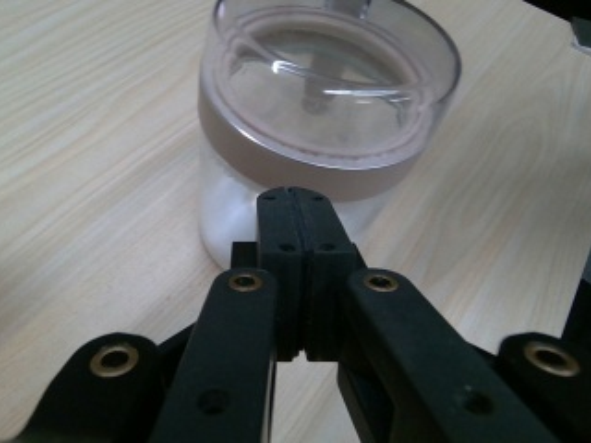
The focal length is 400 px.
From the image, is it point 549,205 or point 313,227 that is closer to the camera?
point 313,227

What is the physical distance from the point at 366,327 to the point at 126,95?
226mm

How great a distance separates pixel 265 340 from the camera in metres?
0.062

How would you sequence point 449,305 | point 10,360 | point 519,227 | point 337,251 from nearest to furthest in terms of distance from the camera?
point 337,251 < point 10,360 < point 449,305 < point 519,227

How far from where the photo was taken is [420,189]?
9.59 inches

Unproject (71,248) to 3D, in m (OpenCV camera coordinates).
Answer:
(-0.105, 0.013, 0.179)

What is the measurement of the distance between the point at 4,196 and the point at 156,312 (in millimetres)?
99

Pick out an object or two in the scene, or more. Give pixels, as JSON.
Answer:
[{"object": "brown band", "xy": [301, 176]}]

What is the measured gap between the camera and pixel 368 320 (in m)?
0.068

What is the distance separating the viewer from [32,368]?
0.150 meters

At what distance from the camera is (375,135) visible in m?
0.127

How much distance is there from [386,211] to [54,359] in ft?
0.581

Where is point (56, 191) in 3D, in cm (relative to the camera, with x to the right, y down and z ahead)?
(-12.1, -1.5, 19.3)

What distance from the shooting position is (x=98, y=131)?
218mm

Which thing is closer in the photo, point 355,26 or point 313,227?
point 313,227

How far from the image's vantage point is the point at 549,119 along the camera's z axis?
307mm

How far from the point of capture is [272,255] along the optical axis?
8.4cm

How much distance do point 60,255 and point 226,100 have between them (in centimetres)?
11.7
